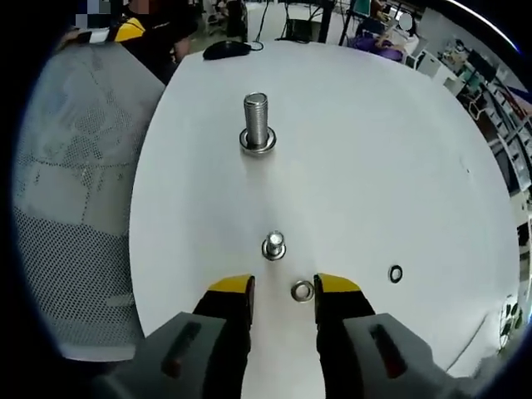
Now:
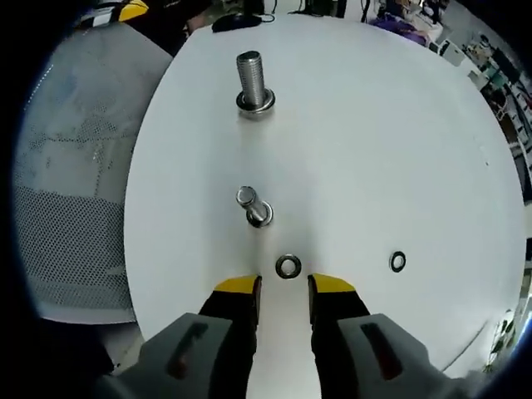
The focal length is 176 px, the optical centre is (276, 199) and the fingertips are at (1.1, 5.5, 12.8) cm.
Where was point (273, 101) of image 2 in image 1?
[275, 140]
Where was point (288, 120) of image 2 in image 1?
[288, 157]
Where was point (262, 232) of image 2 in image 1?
[276, 264]
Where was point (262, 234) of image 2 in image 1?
[276, 266]
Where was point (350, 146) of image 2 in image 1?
[345, 177]
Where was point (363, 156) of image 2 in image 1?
[357, 184]
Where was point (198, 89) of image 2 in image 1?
[196, 123]
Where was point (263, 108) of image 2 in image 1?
[265, 148]
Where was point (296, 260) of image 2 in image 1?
[308, 285]
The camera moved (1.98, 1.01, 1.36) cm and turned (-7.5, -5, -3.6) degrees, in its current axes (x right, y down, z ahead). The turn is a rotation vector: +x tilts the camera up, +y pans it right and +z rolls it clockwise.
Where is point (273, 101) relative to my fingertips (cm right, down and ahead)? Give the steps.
In image 1: (275, 140)
Lens distortion: significant, but it mostly cancels in the depth
With the camera's turn undone = (275, 140) rotated by (7.5, 5, 3.6) degrees = (295, 113)
Disparity in x = 295 - 273 = 22 px
Pixels from centre = 295 - 276 = 19 px
Depth = (focal length · move right - pixels from centre · move ahead) / disparity = (176 · 1.98 - 19 · 1.36) / 22 = (348.48 - 25.84) / 22 = 322.64 / 22 = 14.7 cm
Right of the camera ≈ -0.3 cm
Down from the camera ≈ -9.2 cm
Offset = (right, down, depth) - fingertips = (-0.3, -9.2, 14.7) - (1.1, 5.5, 12.8) = (-1.4, -14.7, 1.9) cm
Would closing now pinch that exact spot? no
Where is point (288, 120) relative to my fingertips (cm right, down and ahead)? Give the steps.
In image 1: (288, 157)
Lens distortion: small
With the camera's turn undone = (288, 157) rotated by (7.5, 5, 3.6) degrees = (308, 133)
Disparity in x = 308 - 288 = 20 px
Pixels from centre = 308 - 276 = 32 px
Depth = (focal length · move right - pixels from centre · move ahead) / disparity = (176 · 1.98 - 32 · 1.36) / 20 = (348.48 - 43.52) / 20 = 304.96 / 20 = 15.2 cm
Right of the camera ≈ 1.1 cm
Down from the camera ≈ -7.4 cm
Offset = (right, down, depth) - fingertips = (1.1, -7.4, 15.2) - (1.1, 5.5, 12.8) = (0.0, -12.9, 2.4) cm
Would closing now pinch that exact spot? no
